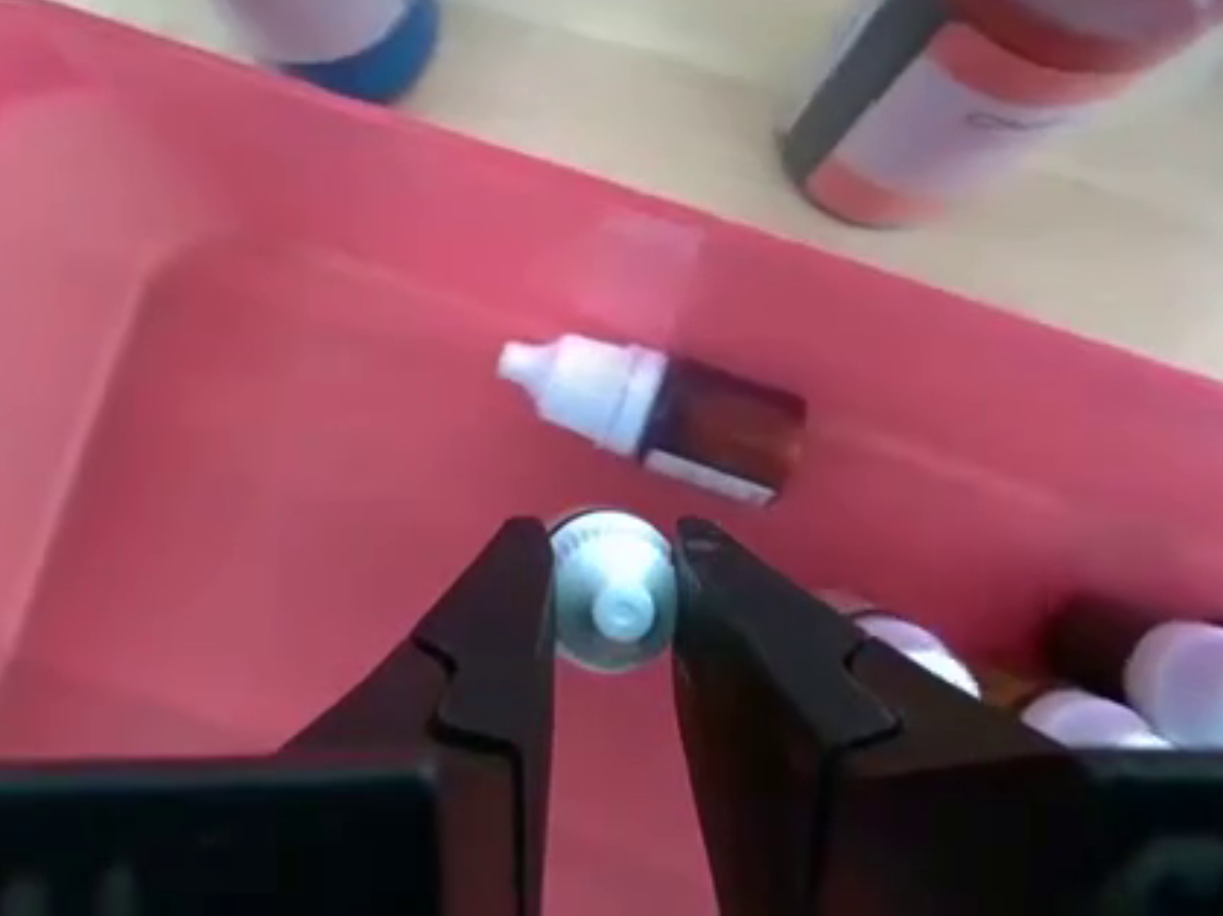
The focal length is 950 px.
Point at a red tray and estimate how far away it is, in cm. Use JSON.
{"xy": [18, 482], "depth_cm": 16.3}
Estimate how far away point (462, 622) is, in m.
0.078
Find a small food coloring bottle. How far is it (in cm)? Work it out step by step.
Pixel: (605, 584)
Edge pixels: (612, 511), (612, 672)
Size in the image = 672 - 511 = 161 px
Physical size: about 1.8 cm
Distance from the camera = focal length * physical size / size in the image = 950 * 1.8 / 161 = 10.6 cm
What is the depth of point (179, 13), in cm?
17.2
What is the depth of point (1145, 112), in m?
0.166
